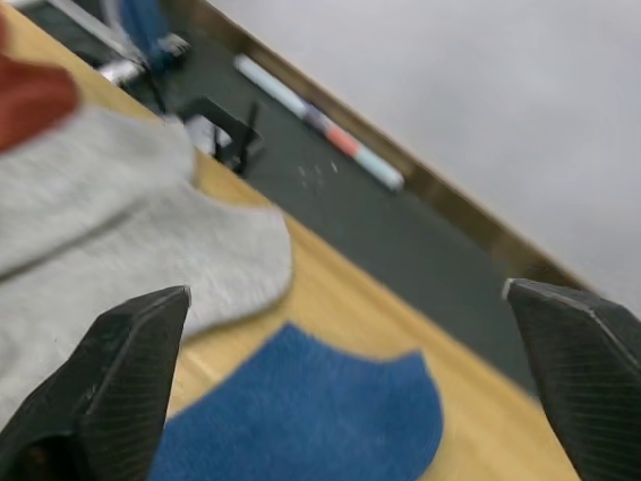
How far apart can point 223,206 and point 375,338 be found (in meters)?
0.13

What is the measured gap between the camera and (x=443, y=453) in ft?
0.70

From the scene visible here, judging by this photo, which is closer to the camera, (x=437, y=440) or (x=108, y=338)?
(x=108, y=338)

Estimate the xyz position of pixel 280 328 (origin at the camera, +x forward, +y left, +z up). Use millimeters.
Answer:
(243, 22, -49)

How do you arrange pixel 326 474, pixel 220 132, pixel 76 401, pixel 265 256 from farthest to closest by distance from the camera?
pixel 220 132
pixel 265 256
pixel 326 474
pixel 76 401

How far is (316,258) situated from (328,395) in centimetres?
8.8

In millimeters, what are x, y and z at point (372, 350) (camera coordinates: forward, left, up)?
(244, -28, -61)

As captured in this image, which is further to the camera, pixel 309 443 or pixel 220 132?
pixel 220 132

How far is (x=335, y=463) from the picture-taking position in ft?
0.67

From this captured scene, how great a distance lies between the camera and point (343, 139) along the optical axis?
118.0cm

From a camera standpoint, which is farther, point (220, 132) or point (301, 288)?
point (220, 132)

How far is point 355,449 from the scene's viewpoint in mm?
208

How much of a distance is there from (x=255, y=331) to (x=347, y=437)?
7.2 cm

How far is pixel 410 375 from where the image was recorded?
0.24 meters

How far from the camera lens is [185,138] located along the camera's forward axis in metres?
0.32

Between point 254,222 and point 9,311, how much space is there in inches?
5.64

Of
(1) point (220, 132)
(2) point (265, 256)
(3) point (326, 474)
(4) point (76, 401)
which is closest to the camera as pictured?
(4) point (76, 401)

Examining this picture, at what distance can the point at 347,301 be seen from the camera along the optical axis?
263 millimetres

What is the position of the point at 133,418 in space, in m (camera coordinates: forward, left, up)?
(0.070, 0.030, -0.029)

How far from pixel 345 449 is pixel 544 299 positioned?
5.93 inches

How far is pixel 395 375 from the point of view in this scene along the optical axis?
0.776ft

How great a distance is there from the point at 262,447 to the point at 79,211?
17.9 centimetres

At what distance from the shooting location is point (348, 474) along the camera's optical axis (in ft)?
0.66
